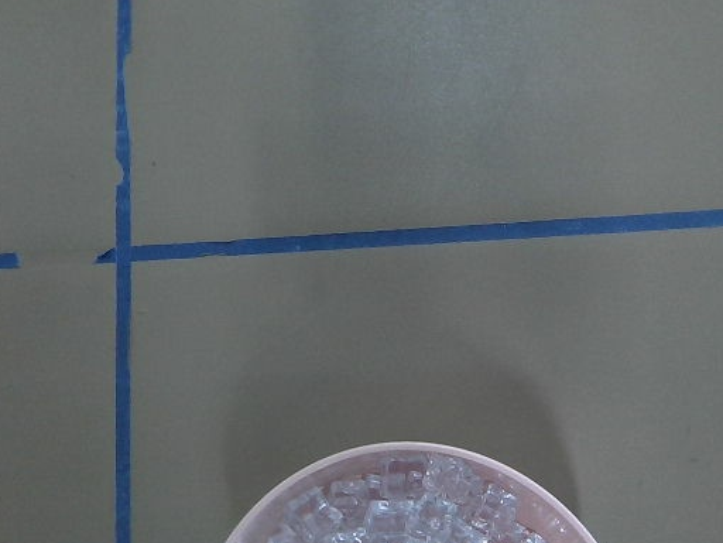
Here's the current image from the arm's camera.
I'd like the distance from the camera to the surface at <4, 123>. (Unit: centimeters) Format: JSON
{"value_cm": 45.4}
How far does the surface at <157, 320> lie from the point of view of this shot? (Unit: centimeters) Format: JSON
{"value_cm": 42.3}
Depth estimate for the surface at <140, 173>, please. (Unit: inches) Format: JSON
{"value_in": 17.1}
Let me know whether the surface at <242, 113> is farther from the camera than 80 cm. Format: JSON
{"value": false}
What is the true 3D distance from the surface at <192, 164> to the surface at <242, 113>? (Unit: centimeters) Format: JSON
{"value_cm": 4.6}
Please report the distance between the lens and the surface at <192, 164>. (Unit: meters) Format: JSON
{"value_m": 0.431}
